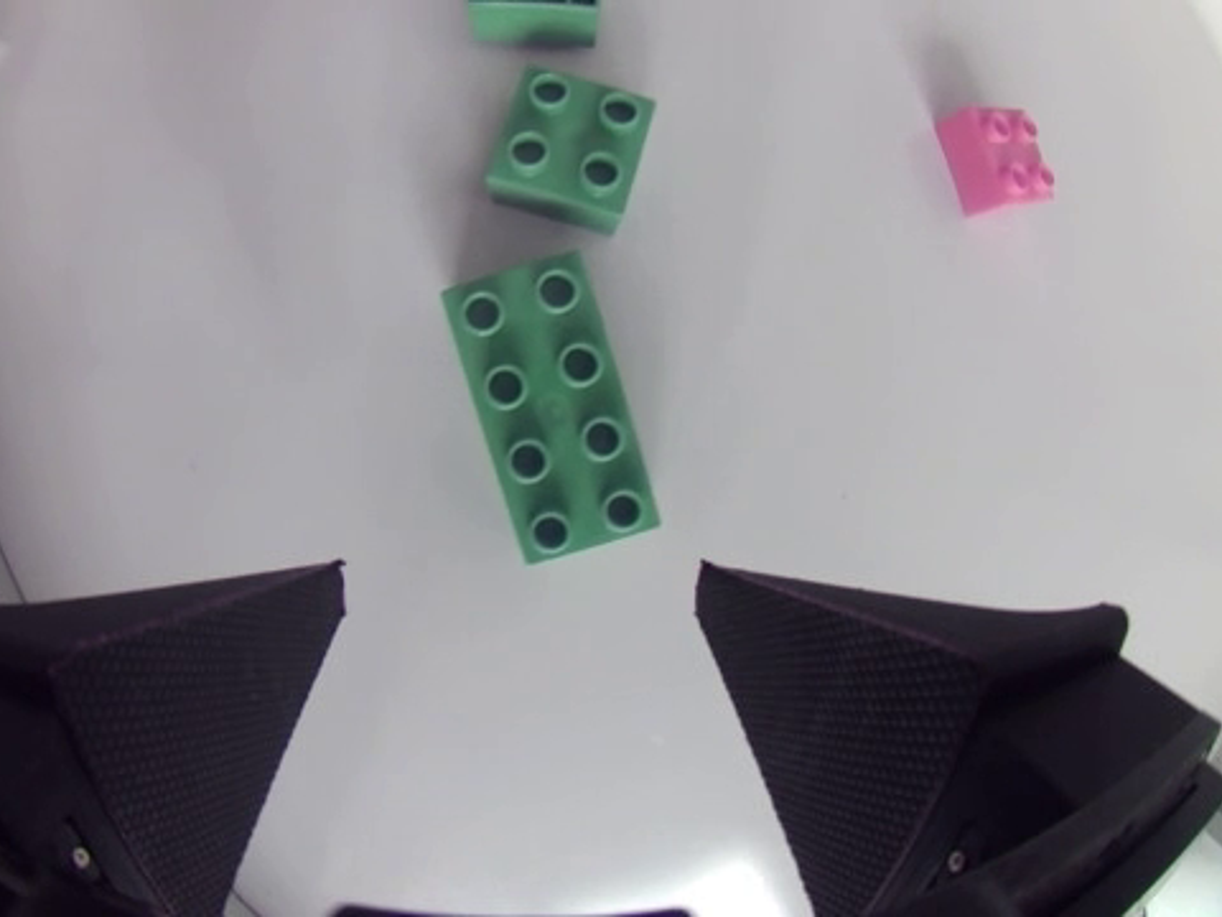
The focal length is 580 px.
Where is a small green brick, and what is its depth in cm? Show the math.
Pixel: (525, 314)
Endpoints: (510, 272), (594, 547)
Size in pixels = √((594 - 510)² + (547 - 272)²) = 288 px
True size ≈ 6.1 cm
Distance = focal length × true size / size in pixels = 580 × 6.1 / 288 = 12.3 cm
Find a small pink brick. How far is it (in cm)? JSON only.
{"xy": [989, 169], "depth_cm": 11.5}
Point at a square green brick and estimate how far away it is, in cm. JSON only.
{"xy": [558, 24], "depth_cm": 11.7}
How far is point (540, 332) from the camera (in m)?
0.119
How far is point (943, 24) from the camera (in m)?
0.125
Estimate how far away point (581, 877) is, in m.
0.157
